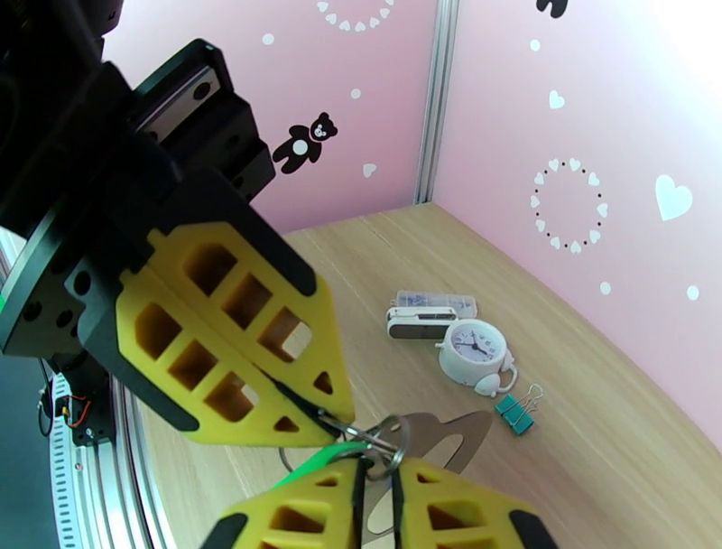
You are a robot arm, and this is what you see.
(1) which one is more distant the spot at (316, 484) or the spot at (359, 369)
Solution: the spot at (359, 369)
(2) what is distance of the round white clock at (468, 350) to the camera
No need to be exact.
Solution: 49 cm
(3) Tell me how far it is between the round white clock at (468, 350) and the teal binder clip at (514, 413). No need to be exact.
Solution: 11 cm
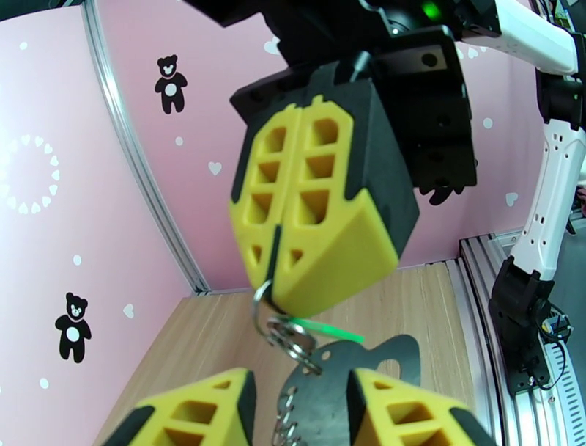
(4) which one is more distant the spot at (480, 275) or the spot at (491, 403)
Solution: the spot at (480, 275)
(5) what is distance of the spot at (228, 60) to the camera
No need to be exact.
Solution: 57 cm
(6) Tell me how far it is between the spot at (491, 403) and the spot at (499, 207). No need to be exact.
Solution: 44 cm
